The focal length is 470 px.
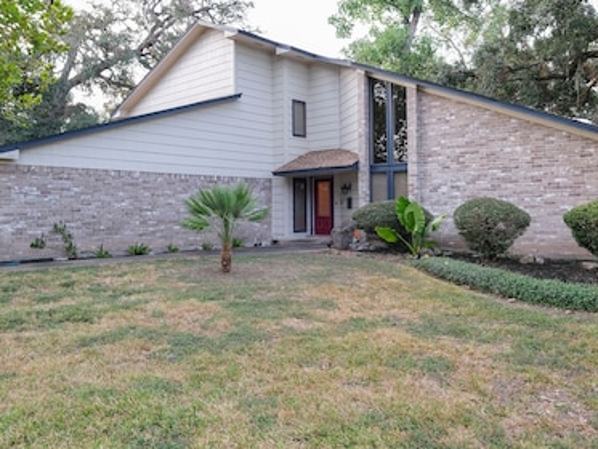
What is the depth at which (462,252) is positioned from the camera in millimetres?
12631

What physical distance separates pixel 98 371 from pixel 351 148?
13.1 m

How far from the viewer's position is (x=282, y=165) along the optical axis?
56.8ft

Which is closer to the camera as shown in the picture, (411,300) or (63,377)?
(63,377)

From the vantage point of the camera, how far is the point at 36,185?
40.5 ft

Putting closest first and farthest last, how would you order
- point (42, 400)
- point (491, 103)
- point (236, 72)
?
point (42, 400), point (491, 103), point (236, 72)

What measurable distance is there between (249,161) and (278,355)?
12.4 m

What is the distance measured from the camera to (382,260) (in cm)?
1162

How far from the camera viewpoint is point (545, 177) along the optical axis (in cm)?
1212

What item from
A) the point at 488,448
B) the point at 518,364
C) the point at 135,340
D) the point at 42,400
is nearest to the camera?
the point at 488,448

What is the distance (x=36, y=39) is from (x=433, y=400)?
36.8ft

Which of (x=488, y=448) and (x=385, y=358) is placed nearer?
(x=488, y=448)

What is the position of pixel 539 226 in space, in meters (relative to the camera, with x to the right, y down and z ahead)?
(6.26, 0.04, 12.24)

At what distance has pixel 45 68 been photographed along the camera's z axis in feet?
36.6

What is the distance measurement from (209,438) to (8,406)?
1.72 metres

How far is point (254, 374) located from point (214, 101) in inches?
494

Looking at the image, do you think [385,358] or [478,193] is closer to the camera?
[385,358]

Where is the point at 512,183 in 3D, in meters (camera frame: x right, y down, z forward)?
(5.80, -1.13, 12.70)

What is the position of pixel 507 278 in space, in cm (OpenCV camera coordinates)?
(353, 89, 803)

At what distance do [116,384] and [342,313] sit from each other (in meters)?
3.29

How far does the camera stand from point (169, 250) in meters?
14.5

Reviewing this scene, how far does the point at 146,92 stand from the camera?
21402 mm

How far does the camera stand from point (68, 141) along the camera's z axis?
12811 mm
